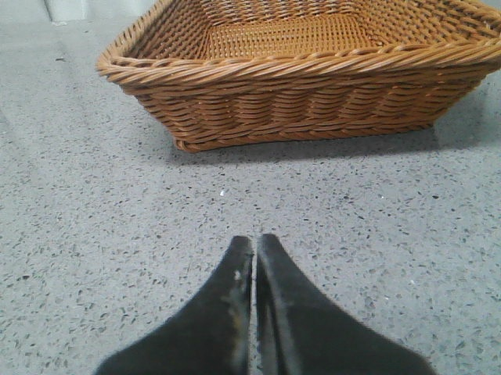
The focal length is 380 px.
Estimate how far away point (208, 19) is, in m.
0.471
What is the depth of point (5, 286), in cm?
17.8
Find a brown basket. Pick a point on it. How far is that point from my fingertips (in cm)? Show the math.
Where the fingertips would meet: pixel (249, 281), depth: about 11.6 cm
Brown basket: pixel (232, 72), depth: about 19.7 cm
Ahead = object depth - fingertip depth = 19.7 - 11.6 = 8.1 cm
Right of the fingertips: about -0.9 cm
Down from the fingertips: about -8.4 cm
Straight-line distance = sqrt(ahead^2 + right^2 + down^2) = sqrt(8.1^2 + (-0.9)^2 + (-8.4)^2) = 11.7 cm
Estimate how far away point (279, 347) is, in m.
0.064
